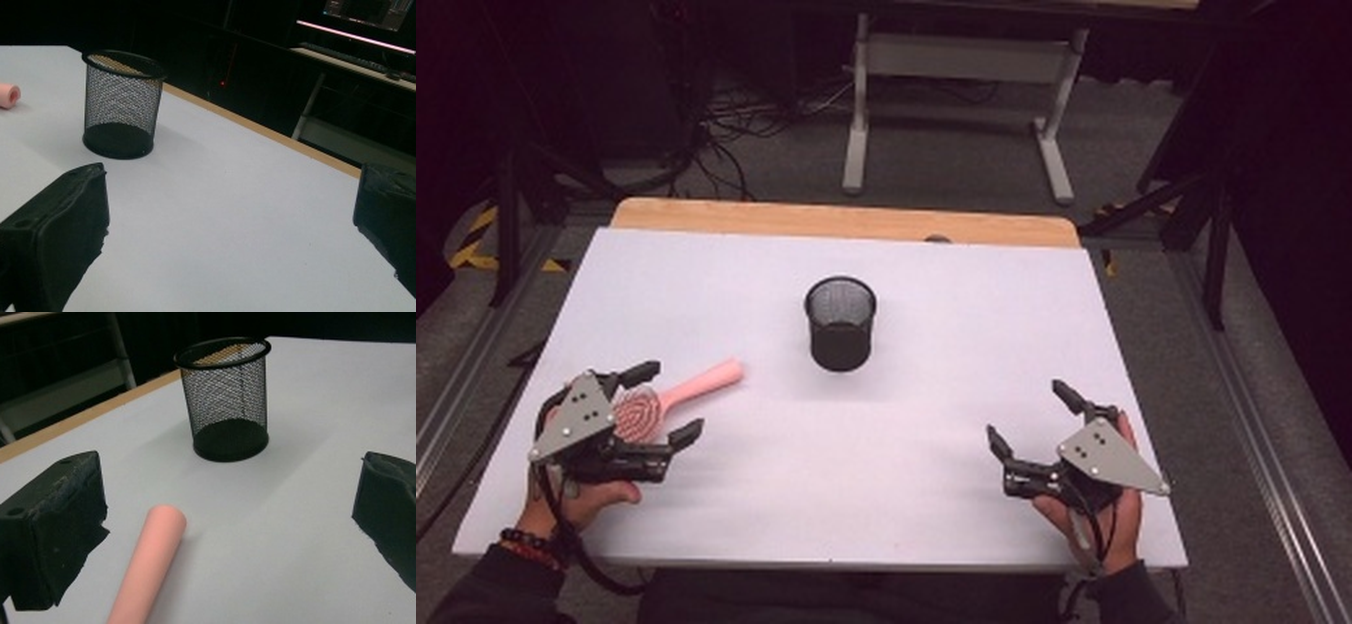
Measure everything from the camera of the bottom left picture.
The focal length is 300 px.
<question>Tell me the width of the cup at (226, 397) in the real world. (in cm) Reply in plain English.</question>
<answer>About 7.7 cm.</answer>
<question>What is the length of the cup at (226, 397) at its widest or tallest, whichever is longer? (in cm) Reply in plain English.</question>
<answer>Maybe 12.4 cm.</answer>
